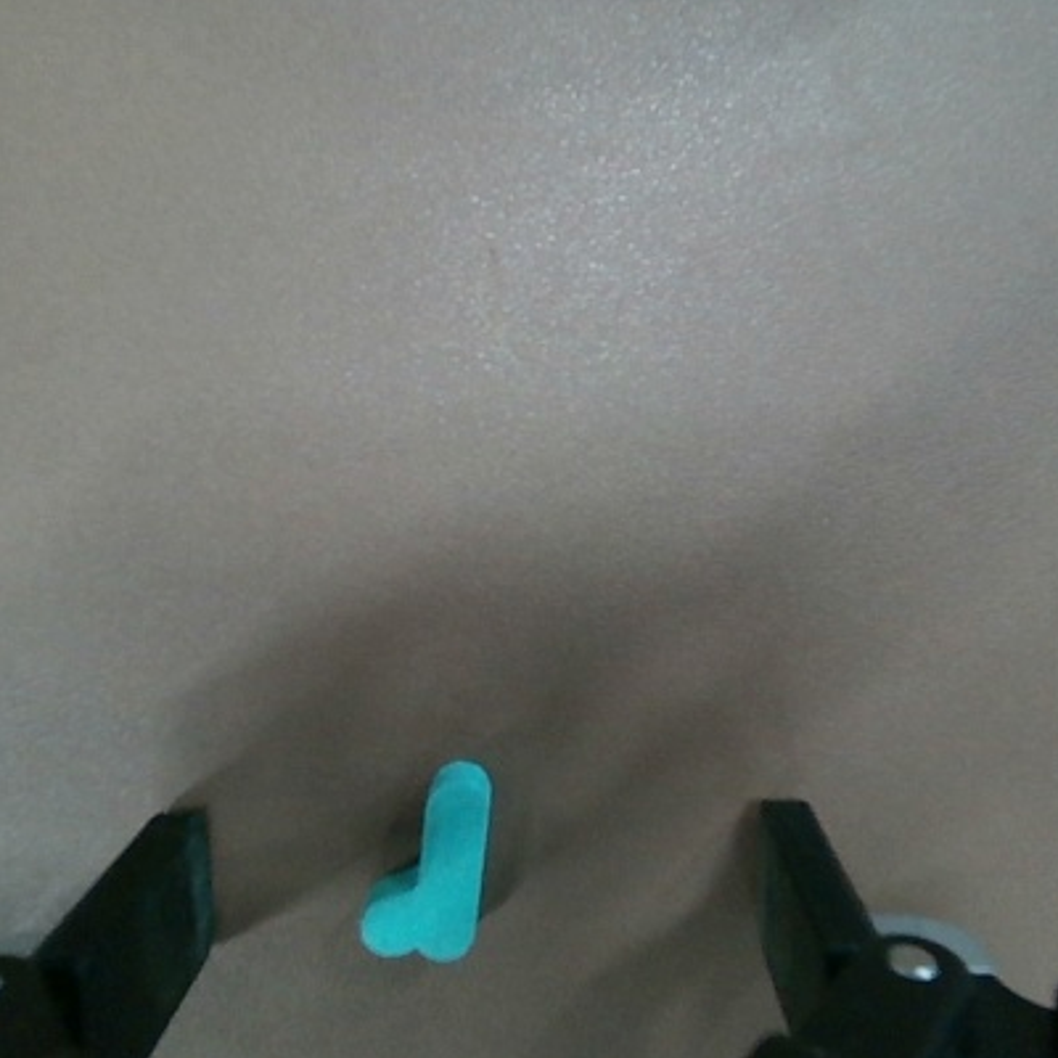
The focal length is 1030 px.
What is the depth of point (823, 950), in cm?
11.5
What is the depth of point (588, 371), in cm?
14.8
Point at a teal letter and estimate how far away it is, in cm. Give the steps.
Position in the image: (437, 866)
Edges: (417, 952), (438, 773)
Span in pixels = √((438 - 417)² + (952 - 773)²) = 180 px
Actual span ≈ 2.4 cm
Depth = focal length · actual span / span in pixels = 1030 · 2.4 / 180 = 13.7 cm
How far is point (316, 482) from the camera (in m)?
0.15
